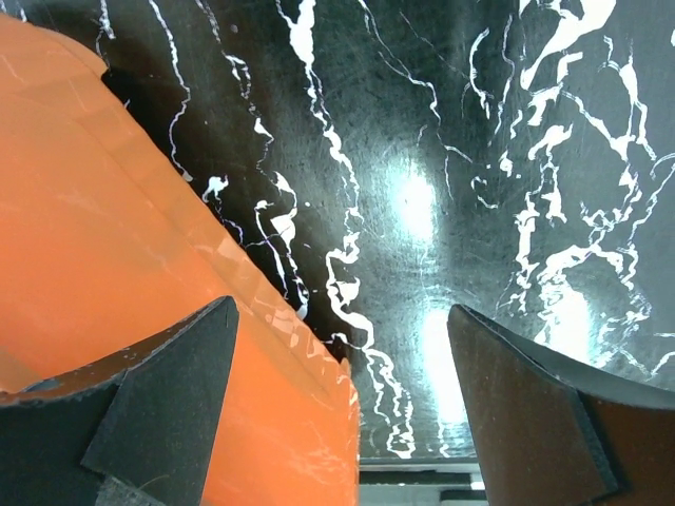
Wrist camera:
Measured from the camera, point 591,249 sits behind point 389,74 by 1.6 inches.
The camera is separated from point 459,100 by 8.2 inches.
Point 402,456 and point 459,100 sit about 12.6 inches from each other.
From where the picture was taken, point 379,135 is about 8.8 inches away.
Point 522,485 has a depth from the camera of 3.4 inches.
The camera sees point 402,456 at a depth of 15.2 inches.
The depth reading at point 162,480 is 3.6 inches.
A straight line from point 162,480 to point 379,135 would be 7.3 inches long.
